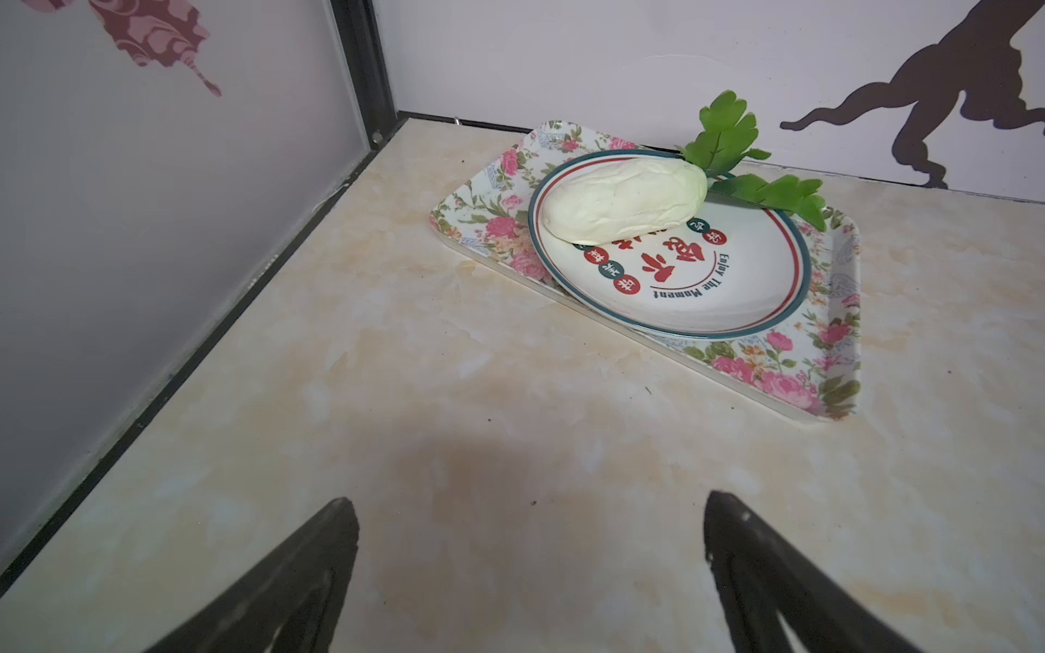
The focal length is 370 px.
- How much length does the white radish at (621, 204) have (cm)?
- around 12.4 cm
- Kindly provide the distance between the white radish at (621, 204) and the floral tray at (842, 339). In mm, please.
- around 159 mm
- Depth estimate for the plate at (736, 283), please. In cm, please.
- around 25.1 cm
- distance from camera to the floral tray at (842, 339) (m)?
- around 0.229 m
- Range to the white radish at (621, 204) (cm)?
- around 24.4 cm
